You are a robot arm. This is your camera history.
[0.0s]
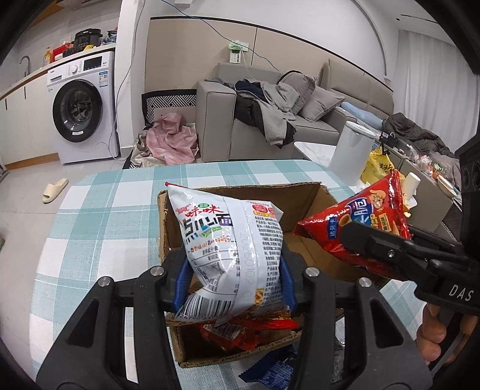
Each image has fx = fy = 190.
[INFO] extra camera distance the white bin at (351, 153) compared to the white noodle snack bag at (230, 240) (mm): 590
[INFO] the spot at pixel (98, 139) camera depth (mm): 1250
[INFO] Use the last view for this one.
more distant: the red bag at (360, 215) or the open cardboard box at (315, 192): open cardboard box
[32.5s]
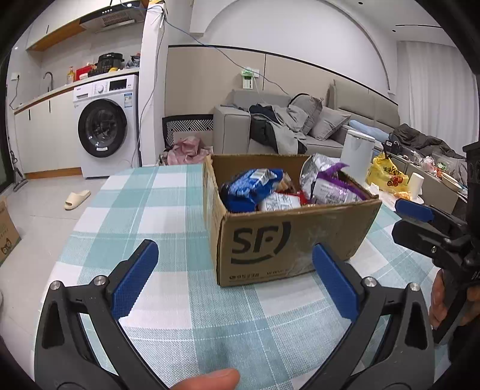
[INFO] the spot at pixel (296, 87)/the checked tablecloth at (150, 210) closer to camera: checked tablecloth at (150, 210)
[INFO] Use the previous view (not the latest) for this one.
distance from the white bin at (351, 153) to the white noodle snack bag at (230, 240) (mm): 790
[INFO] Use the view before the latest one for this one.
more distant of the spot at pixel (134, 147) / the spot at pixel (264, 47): spot at pixel (264, 47)
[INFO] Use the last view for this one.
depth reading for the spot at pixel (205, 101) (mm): 2132
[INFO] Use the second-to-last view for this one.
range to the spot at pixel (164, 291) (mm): 65
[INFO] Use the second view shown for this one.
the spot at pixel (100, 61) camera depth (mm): 1346
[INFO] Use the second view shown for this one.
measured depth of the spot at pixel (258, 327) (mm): 174
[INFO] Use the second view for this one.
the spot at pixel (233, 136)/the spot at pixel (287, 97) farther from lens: spot at pixel (287, 97)
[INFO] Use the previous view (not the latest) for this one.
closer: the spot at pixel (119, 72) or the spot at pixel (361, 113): spot at pixel (119, 72)
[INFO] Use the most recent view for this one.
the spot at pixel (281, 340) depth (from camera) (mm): 156
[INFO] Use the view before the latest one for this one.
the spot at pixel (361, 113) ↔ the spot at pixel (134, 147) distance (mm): 2768
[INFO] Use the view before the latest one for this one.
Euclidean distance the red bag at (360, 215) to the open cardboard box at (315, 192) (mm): 170
